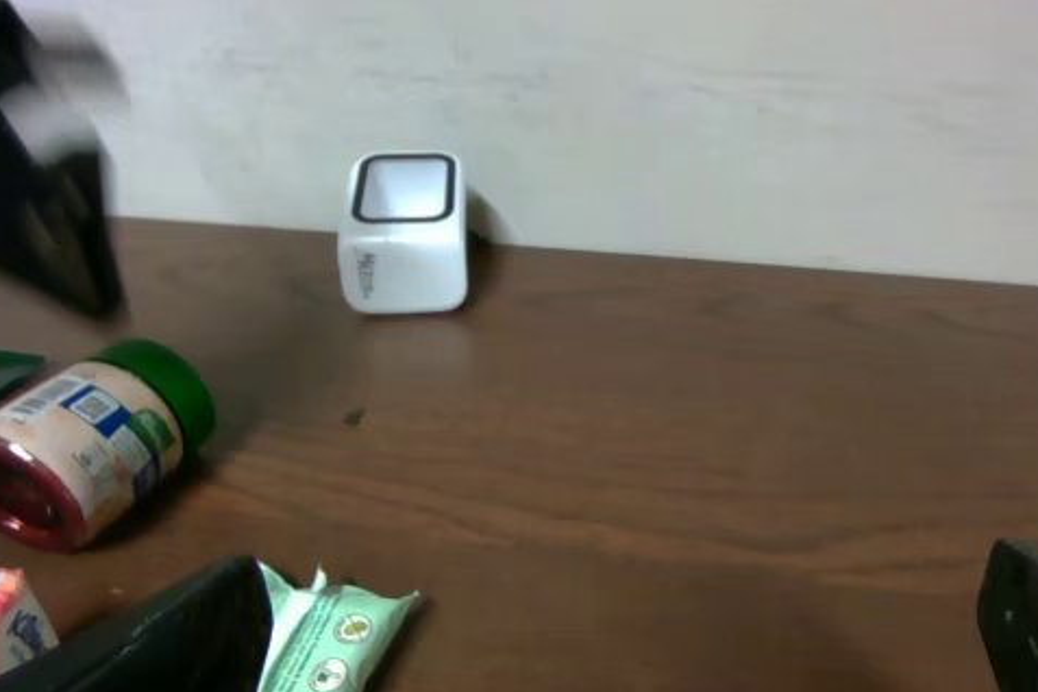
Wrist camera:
How much is the width of the white barcode scanner (centimeters)? Number only. Answer: 8.8
